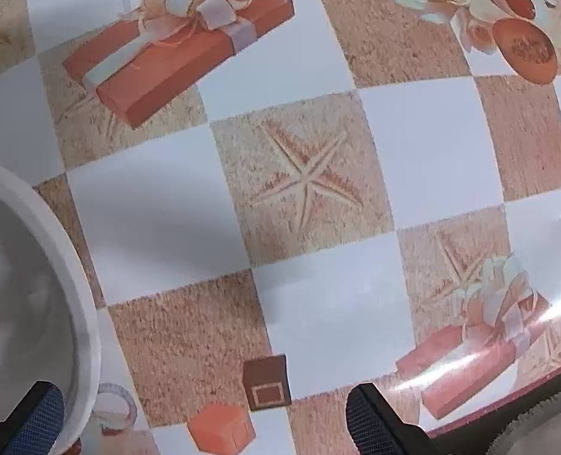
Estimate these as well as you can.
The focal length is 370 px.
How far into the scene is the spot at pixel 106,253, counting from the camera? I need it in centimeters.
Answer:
14.5
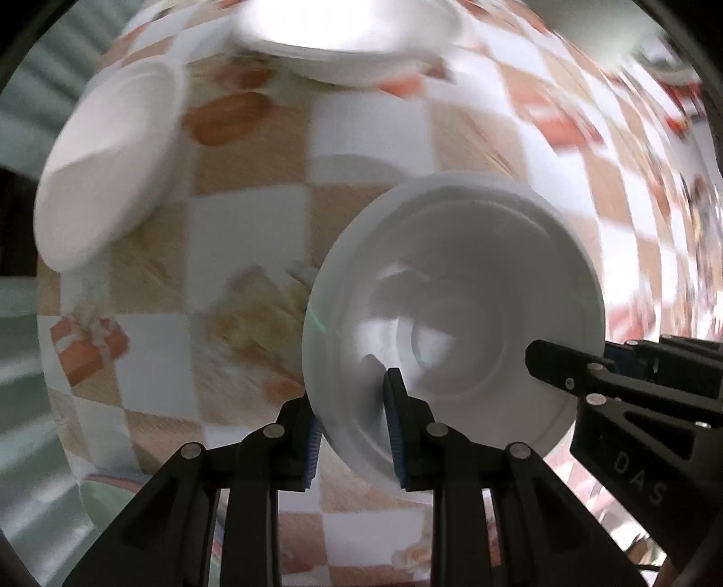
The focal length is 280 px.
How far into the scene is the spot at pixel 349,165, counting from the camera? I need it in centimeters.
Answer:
12.0
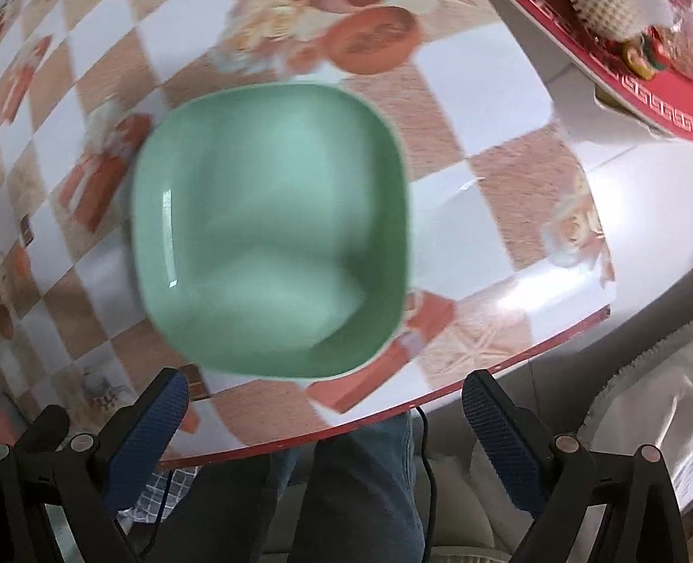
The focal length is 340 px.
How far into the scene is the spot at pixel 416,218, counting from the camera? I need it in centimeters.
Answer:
16.2
